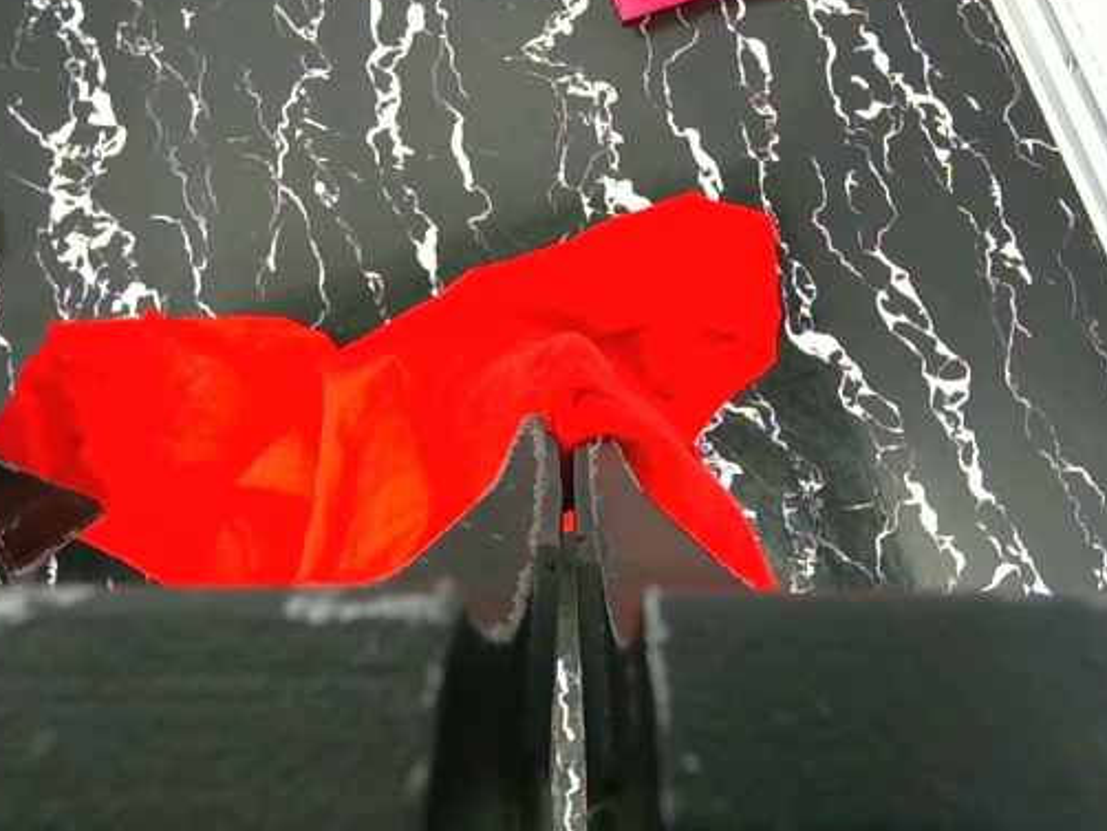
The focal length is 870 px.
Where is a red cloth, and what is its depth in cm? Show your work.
Location: (252, 452)
Edges: (16, 391), (735, 391)
Apparent size = 735 - 16 = 719 px
Real size: about 41.4 cm
Distance from the camera = focal length * real size / apparent size = 870 * 41.4 / 719 = 50.1 cm
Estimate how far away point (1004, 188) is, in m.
0.512
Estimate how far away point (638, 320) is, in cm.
47.2
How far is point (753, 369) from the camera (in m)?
0.486
